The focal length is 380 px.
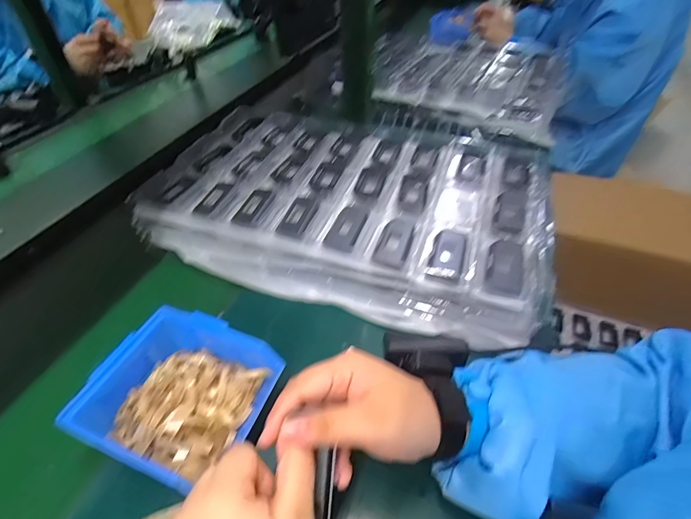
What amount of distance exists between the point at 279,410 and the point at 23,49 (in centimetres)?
120.3

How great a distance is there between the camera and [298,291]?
459mm

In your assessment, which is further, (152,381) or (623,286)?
(623,286)

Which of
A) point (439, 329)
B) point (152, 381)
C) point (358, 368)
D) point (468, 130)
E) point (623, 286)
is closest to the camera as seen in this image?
point (358, 368)

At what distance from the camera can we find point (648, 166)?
4.173 ft

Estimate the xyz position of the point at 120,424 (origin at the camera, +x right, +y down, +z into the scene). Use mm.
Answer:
(-195, 143, 333)

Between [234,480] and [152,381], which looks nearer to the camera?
[234,480]

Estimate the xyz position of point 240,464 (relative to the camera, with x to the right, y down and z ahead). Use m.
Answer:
(-0.064, 0.125, 0.234)

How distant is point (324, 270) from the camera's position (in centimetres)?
43.5

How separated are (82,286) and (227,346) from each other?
51.1 centimetres

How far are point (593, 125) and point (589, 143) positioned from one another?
0.05 m

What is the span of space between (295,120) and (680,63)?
876mm

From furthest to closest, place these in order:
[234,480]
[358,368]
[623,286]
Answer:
[623,286] > [358,368] > [234,480]

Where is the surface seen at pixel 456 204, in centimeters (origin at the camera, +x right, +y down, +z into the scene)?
(14.6, -7.2, 50.3)

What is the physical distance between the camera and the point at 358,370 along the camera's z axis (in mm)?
275

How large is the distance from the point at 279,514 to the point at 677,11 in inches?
42.34

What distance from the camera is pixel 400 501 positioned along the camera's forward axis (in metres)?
0.32

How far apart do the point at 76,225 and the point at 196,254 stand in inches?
14.17

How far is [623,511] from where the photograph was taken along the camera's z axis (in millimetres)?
245

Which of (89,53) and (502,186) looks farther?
(89,53)

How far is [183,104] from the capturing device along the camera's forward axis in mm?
1076

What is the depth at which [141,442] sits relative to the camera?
316 millimetres

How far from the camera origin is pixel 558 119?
0.91 meters
